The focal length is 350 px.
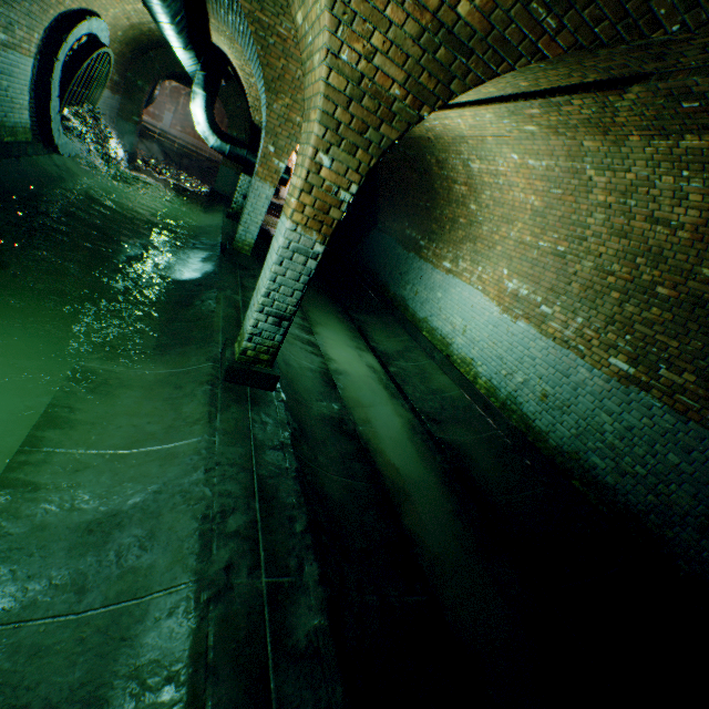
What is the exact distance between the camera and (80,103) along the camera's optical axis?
9359 mm

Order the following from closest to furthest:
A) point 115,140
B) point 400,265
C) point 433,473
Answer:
point 433,473 < point 400,265 < point 115,140

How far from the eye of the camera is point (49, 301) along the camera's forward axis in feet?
15.0

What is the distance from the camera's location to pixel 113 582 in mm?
2119

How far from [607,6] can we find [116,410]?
4903 millimetres

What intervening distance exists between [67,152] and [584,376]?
13257 millimetres

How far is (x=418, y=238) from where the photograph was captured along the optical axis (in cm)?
1070

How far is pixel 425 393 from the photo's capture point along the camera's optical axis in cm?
729

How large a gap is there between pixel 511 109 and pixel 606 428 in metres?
4.63

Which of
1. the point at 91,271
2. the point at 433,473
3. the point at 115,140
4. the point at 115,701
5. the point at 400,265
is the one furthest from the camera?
the point at 115,140

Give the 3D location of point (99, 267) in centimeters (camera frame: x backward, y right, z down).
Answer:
(-599, -432, -147)

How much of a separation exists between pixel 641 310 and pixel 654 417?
1.48 m

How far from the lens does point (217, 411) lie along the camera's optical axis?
11.5ft

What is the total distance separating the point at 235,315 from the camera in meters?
5.63

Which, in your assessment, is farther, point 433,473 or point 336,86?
point 433,473

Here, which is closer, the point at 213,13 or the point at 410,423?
the point at 410,423

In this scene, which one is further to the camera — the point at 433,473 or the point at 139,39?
the point at 139,39

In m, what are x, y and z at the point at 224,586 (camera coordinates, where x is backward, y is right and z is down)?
(-2.16, -0.79, 1.41)

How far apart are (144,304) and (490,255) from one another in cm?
682

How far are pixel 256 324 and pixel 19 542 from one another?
2445 mm

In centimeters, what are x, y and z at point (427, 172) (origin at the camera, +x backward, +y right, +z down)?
(-970, 198, -498)

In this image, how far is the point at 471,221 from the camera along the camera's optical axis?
8438 millimetres

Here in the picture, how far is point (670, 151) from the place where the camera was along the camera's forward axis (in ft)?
12.8
